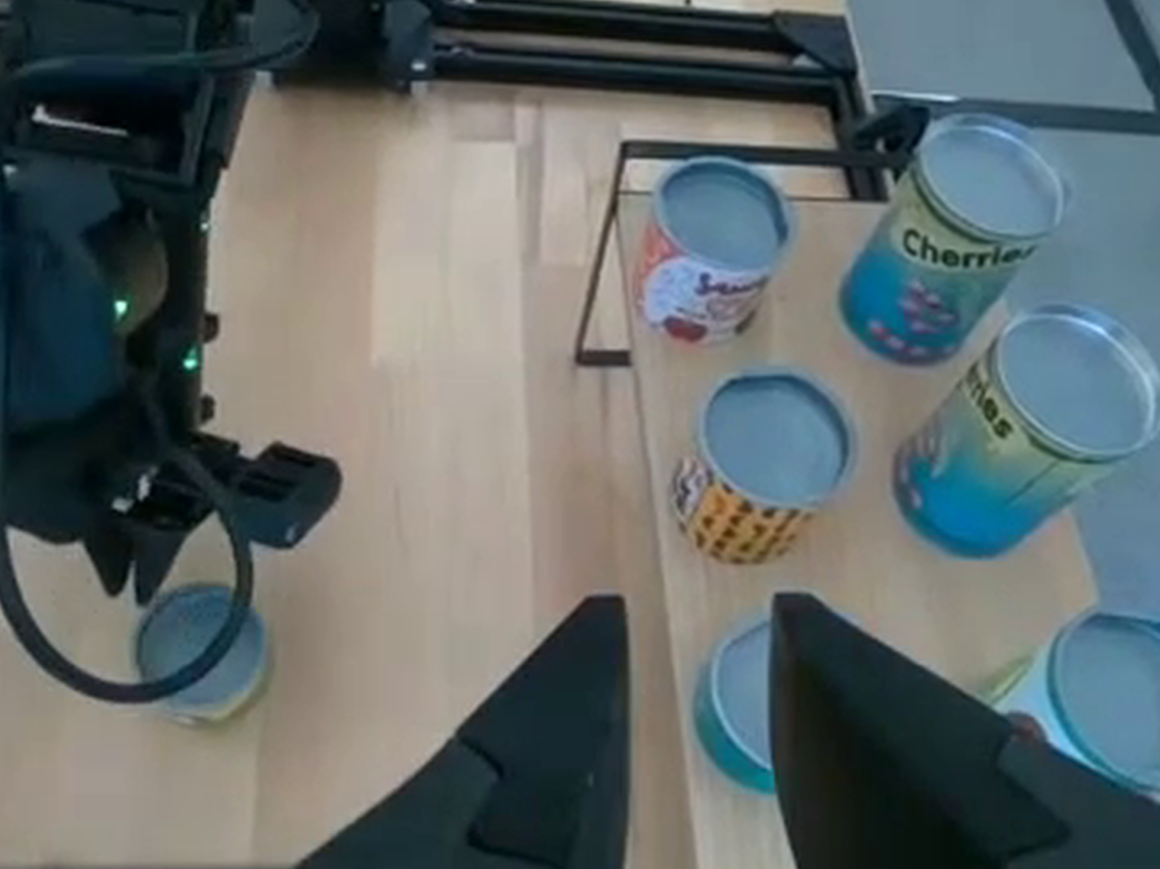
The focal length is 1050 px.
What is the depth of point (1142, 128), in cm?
216.9
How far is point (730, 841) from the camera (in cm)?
39.2
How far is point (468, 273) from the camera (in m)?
0.682
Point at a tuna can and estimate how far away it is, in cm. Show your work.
Pixel: (717, 228)
Opposite edges: (681, 339), (739, 164)
Size in the image = √((739 − 681)² + (339 − 164)²) = 184 px
True size ≈ 8.4 cm
Depth = focal length × true size / size in the image = 1050 × 8.4 / 184 = 47.9 cm
